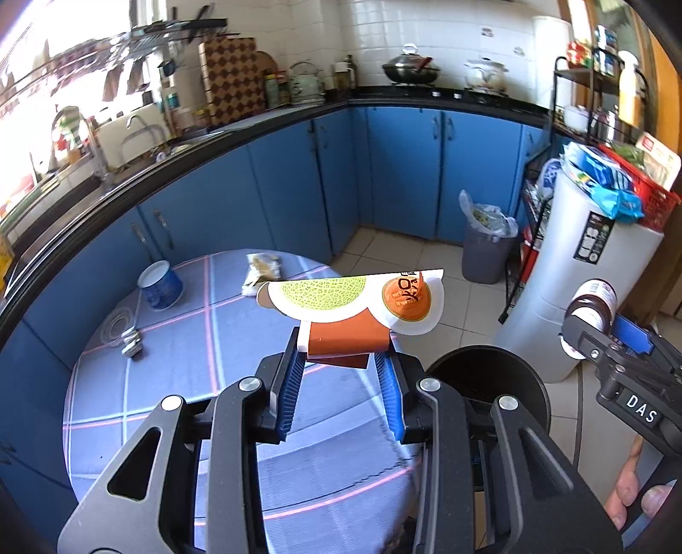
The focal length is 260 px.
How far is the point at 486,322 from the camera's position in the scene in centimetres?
99.1

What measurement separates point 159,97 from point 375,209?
4.152 ft

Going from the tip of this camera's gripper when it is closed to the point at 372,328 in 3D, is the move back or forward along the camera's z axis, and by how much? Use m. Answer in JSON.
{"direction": "back", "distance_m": 0.037}

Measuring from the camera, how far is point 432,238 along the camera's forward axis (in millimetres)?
1404

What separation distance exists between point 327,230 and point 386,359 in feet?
3.862

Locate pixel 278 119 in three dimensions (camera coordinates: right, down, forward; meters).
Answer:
(-0.207, -0.519, 0.756)

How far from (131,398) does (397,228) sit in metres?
1.442

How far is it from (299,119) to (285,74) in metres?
0.725

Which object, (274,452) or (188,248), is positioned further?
(188,248)

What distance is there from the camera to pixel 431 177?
1.176 metres

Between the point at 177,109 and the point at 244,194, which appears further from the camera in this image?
the point at 177,109

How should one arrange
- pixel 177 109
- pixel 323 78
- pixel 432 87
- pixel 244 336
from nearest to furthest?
pixel 244 336
pixel 177 109
pixel 432 87
pixel 323 78

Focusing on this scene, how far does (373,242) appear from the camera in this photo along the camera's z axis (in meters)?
1.485

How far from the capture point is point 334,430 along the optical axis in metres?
0.232

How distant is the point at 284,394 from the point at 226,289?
1.222 feet

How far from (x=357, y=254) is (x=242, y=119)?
3.015ft

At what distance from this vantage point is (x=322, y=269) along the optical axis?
1.362ft

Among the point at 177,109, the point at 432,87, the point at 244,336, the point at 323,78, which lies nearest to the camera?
the point at 244,336

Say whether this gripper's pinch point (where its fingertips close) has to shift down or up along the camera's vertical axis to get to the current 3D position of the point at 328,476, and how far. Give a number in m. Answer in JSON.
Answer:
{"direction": "down", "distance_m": 0.156}

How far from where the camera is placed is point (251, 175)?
0.727 m

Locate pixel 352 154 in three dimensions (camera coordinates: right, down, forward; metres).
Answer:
(0.064, -0.614, 1.252)

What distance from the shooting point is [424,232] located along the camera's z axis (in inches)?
55.11

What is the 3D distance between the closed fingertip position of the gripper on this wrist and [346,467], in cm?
16.5

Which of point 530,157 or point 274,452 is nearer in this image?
point 274,452

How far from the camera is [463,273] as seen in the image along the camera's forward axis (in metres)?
1.218

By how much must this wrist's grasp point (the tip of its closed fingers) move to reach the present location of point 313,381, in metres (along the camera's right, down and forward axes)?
(-0.030, 0.086, 0.148)

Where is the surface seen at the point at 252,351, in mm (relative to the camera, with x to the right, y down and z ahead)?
(-113, 99, 314)
